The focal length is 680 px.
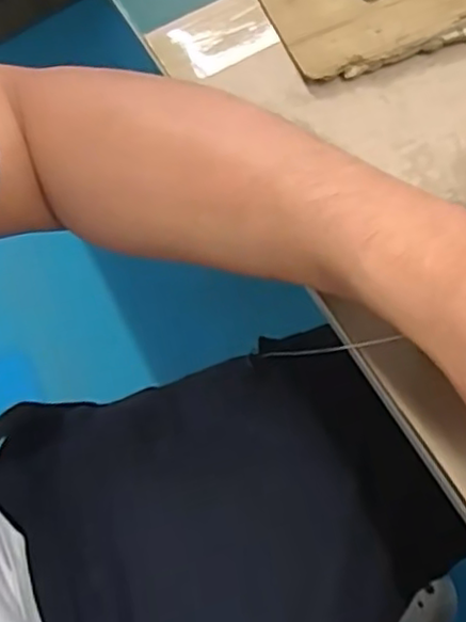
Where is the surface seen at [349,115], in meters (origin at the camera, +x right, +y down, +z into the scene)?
(0.066, -0.112, 0.368)

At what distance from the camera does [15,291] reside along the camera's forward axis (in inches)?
49.97

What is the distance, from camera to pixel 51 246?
125.0cm

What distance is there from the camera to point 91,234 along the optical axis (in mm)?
367

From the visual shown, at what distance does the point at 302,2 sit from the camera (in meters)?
0.39

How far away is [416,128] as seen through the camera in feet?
1.17

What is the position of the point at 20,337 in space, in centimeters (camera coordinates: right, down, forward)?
(-35.7, 2.9, 127.1)

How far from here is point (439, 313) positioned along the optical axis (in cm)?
24.7

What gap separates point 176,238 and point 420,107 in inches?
6.26

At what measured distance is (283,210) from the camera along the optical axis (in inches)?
10.94

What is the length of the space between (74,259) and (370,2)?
37.67 inches

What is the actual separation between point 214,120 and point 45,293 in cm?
101.1

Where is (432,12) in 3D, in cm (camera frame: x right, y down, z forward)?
(11.9, -18.0, 37.1)

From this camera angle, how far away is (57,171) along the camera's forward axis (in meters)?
0.34

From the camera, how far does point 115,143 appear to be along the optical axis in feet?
1.04

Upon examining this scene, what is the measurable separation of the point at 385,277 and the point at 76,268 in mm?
1067

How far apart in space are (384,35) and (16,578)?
1.196ft
